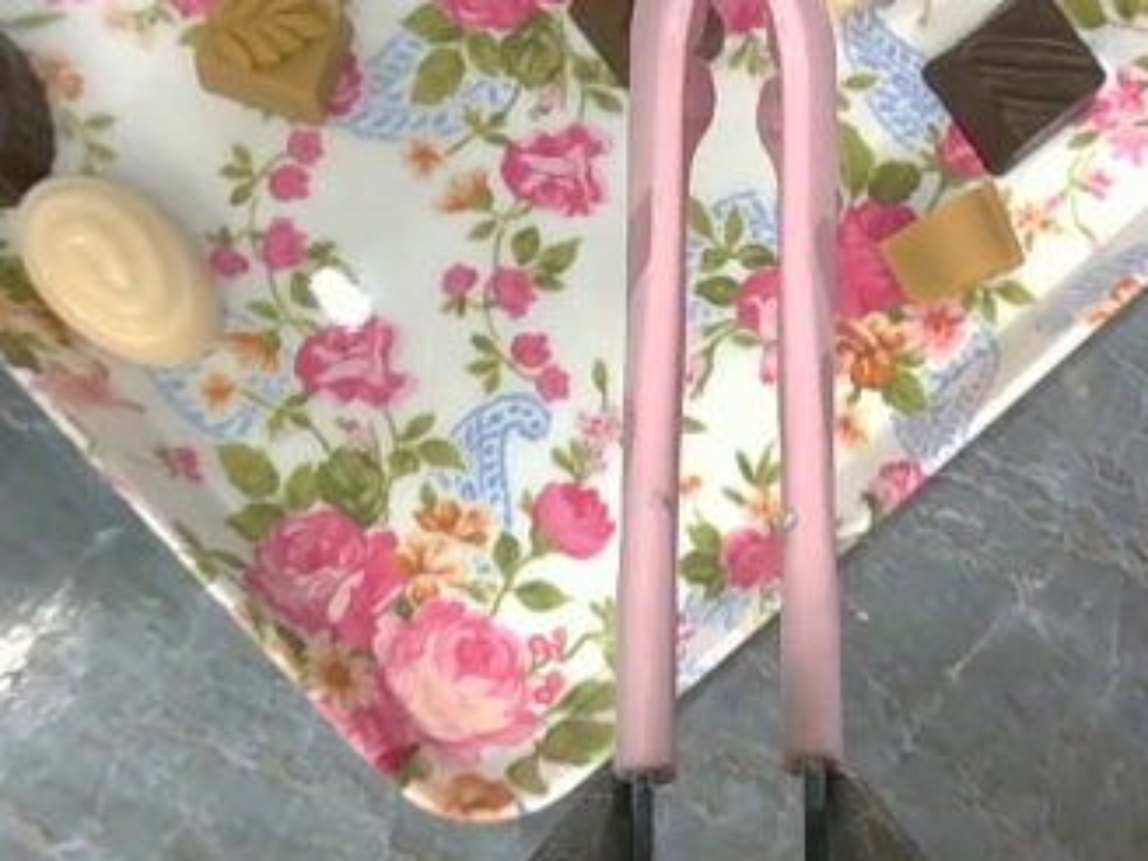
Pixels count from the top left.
**Suppose the robot spins its wrist half a turn around the camera's viewing axis. Would the tan chocolate at (278, 40) then appear right or left of the dark chocolate at (1023, 71)?**
right

**Suppose the cream swirl chocolate at (113, 267) and the dark chocolate at (1023, 71) switched positions. On which side of the dark chocolate at (1023, 71) would the cream swirl chocolate at (113, 267) then be, right or left?**
right

